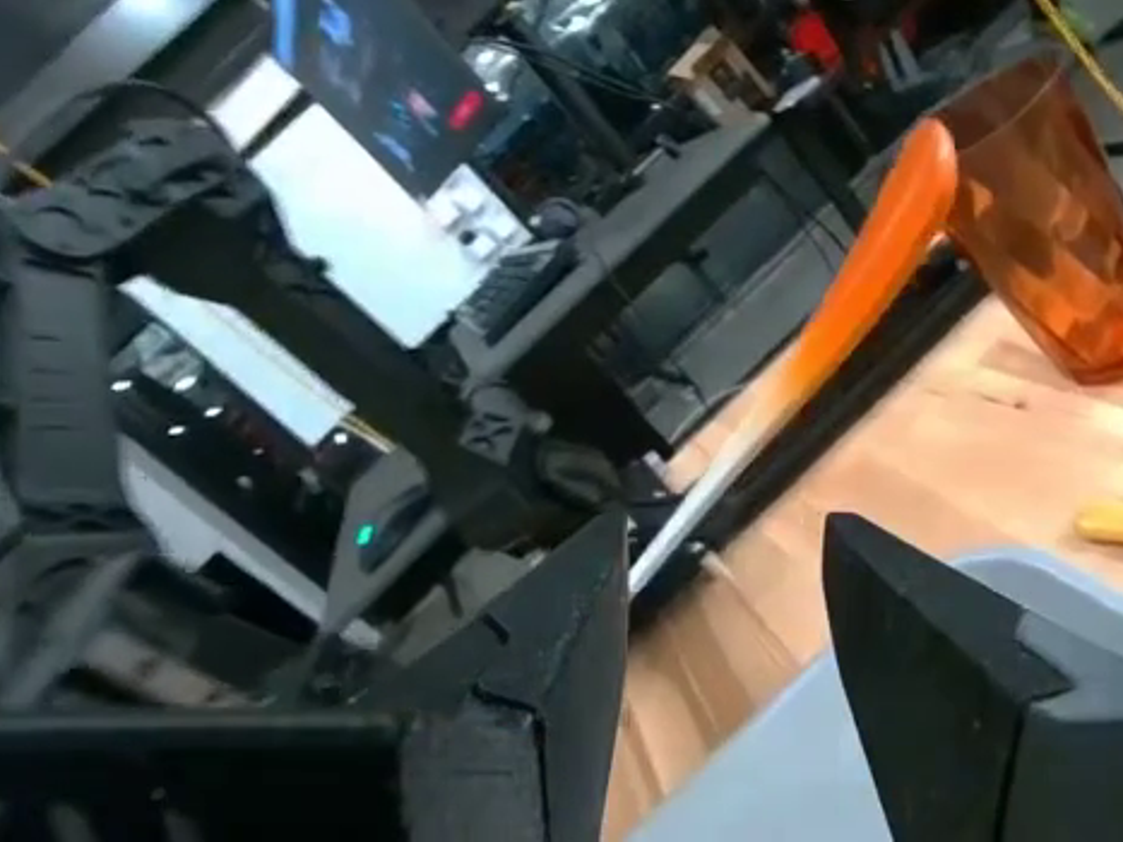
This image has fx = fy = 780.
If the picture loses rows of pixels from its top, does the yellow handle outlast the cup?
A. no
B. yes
B.
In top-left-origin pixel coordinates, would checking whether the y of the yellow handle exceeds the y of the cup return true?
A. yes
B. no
A.
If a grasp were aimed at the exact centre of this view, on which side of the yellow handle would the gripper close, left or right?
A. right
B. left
B.
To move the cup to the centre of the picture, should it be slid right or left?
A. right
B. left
B.
